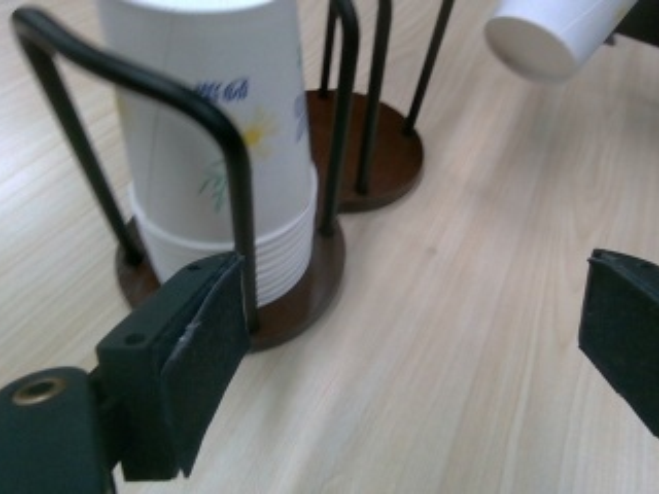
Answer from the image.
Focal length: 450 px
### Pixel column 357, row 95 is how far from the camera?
31.1 cm

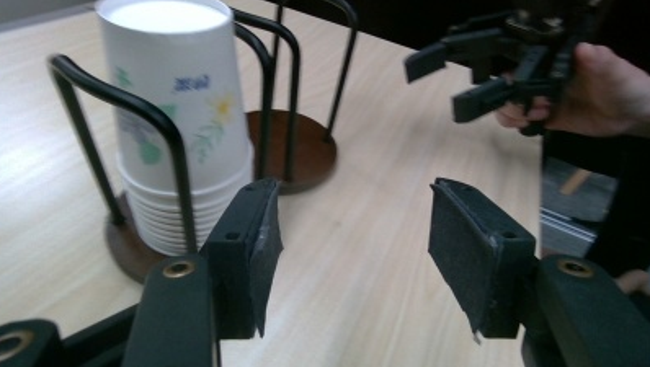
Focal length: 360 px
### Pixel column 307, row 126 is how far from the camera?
33.7 cm

